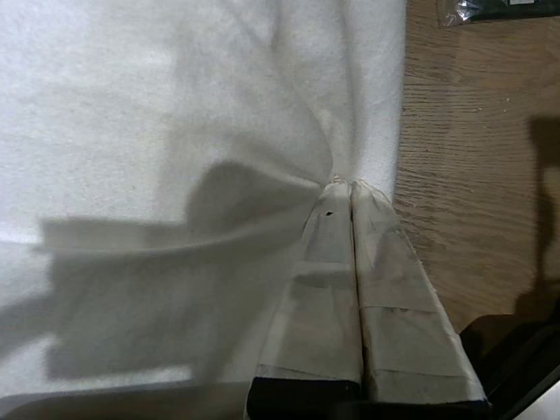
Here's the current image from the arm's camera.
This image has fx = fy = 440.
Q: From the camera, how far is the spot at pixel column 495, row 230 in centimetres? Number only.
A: 59
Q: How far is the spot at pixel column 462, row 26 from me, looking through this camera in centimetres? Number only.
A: 60
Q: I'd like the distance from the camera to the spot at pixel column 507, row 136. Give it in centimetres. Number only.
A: 59
